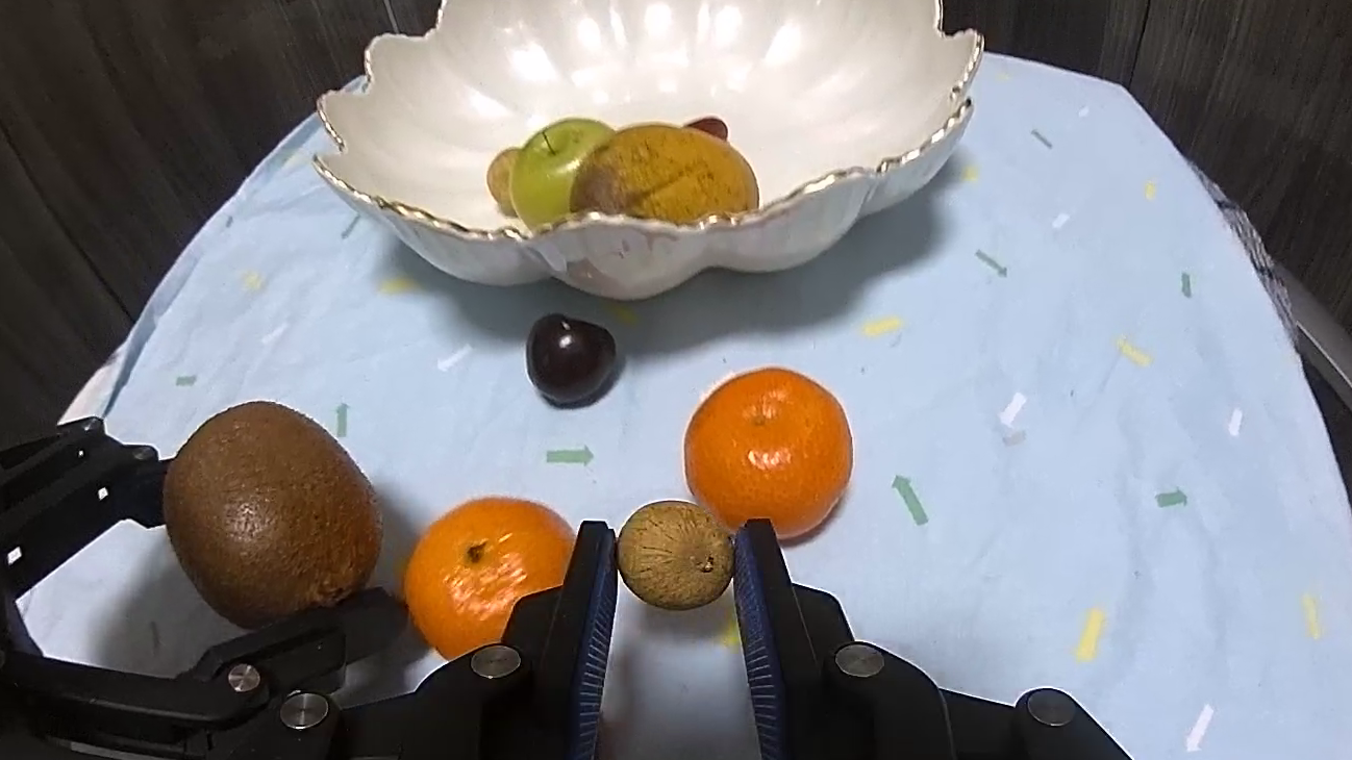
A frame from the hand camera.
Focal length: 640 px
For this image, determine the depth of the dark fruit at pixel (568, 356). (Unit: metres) 0.196 m
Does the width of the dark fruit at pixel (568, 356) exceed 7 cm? no
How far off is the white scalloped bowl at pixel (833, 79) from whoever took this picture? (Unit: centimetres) 29.6 cm
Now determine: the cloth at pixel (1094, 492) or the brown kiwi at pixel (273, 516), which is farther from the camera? the cloth
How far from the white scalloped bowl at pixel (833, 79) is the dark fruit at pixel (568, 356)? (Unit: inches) 8.2 in
